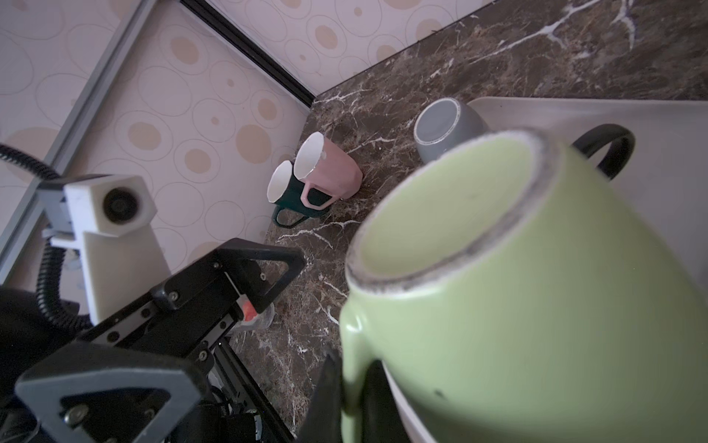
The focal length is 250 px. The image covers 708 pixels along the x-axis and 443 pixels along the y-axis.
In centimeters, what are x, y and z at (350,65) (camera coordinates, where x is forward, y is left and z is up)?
(65.6, 0.9, 38.3)

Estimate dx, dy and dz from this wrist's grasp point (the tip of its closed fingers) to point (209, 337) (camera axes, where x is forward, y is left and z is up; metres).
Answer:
(0.097, 0.112, -0.036)

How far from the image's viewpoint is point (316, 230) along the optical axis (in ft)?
1.750

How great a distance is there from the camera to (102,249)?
0.151 meters

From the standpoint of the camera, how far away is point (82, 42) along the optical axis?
491mm

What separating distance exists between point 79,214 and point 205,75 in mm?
649

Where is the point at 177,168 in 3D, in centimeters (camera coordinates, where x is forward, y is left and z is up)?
(60.7, 43.5, 11.6)

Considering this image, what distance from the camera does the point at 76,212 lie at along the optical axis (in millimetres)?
139

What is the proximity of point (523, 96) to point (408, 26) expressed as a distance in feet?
1.067

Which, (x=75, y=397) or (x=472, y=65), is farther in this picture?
(x=472, y=65)

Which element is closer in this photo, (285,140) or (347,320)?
(347,320)

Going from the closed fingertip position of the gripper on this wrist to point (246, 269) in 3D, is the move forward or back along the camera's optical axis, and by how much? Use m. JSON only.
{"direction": "forward", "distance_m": 0.119}

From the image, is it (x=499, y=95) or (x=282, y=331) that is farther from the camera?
(x=282, y=331)

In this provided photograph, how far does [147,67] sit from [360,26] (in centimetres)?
49.0

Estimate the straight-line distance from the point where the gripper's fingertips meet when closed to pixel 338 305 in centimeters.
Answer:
33.5

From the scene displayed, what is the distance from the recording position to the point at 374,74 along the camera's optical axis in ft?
1.885

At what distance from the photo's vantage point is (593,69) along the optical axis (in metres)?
0.269

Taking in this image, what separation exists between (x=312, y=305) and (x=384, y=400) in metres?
0.423

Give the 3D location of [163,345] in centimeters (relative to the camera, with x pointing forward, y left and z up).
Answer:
(16.6, 12.9, -8.0)

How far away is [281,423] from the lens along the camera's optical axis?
424mm

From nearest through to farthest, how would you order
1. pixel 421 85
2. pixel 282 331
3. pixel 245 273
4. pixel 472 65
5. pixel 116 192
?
pixel 116 192 < pixel 245 273 < pixel 472 65 < pixel 421 85 < pixel 282 331

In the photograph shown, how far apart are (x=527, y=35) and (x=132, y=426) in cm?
52.7

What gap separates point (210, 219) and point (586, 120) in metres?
0.754

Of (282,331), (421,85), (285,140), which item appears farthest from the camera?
(285,140)

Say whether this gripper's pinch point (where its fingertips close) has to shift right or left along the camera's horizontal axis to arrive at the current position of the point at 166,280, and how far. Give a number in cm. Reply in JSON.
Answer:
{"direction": "left", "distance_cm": 13.3}

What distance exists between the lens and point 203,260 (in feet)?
0.657

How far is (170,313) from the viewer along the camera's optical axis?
6.91 inches
